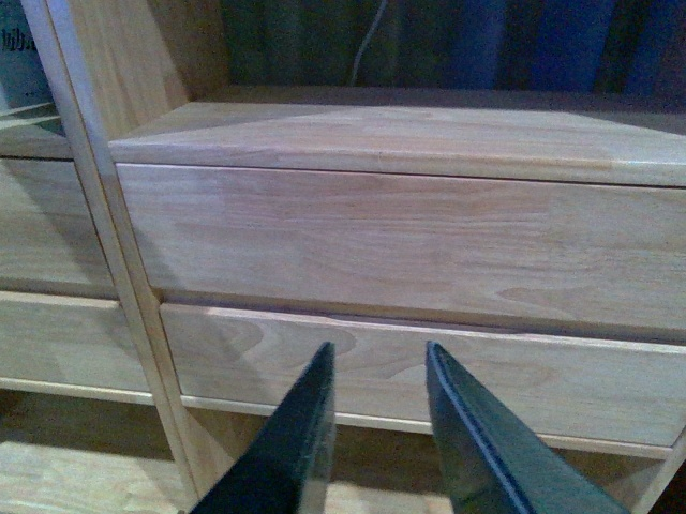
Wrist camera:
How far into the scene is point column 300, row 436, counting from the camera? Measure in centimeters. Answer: Maybe 6.9 centimeters.
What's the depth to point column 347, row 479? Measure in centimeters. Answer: Approximately 77.7 centimeters.
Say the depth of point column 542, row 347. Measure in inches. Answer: 15.9 inches, roughly.
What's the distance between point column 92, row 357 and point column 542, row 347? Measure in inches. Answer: Straight line: 19.4 inches.
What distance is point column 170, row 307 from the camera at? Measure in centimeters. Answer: 44.3 centimeters.
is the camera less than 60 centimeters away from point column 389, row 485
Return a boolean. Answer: false
